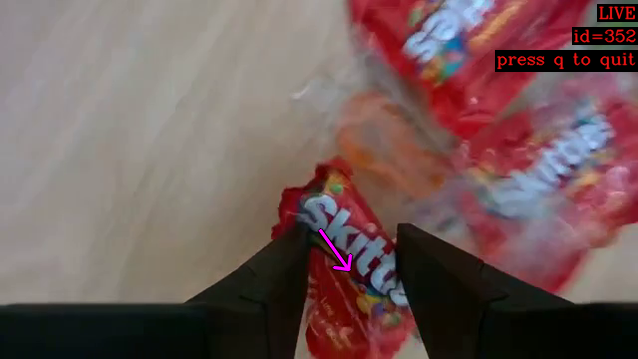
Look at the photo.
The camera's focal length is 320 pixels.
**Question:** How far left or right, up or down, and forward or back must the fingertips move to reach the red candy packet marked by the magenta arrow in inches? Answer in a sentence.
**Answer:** Move 0.1 inches left, 0.1 inches down and 0.5 inches back.

